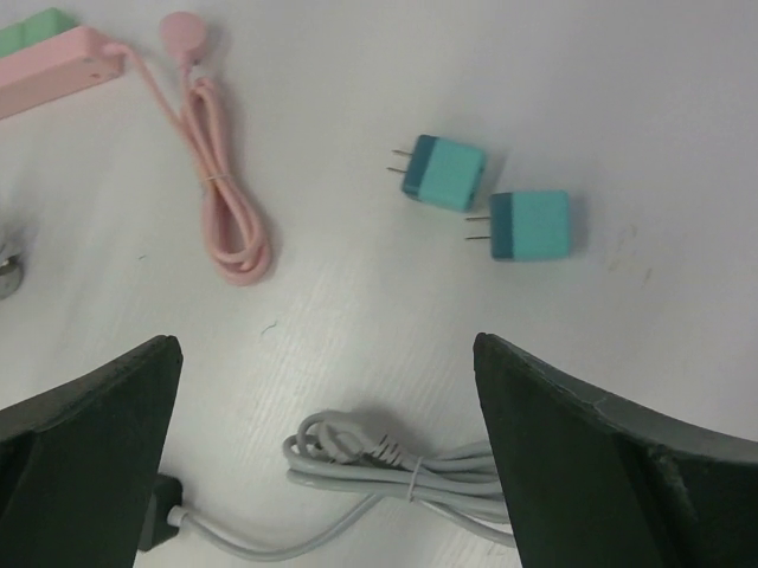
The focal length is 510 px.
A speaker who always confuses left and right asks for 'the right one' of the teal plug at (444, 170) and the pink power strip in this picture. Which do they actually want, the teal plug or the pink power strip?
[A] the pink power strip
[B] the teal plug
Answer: A
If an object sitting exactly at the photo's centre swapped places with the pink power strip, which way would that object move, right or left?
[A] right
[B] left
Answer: B
